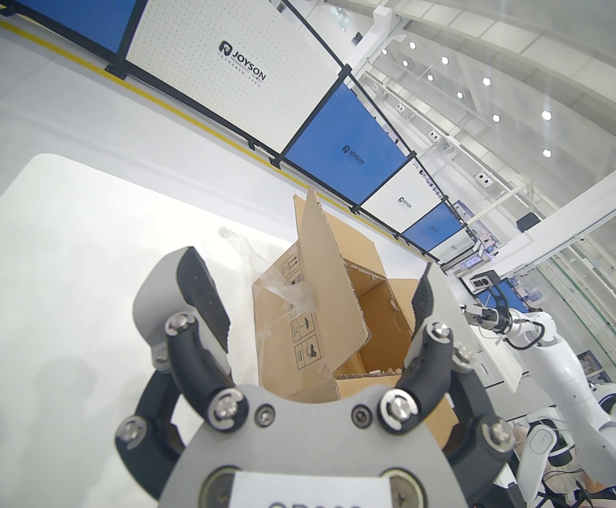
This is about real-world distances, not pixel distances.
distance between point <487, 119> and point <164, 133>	7.40 m
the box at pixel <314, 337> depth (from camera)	0.31 m
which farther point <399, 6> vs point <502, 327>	point <399, 6>
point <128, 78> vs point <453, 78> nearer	point <128, 78>
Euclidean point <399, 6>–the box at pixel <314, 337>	7.98 m
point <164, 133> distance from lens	1.60 m
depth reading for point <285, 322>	0.37 m
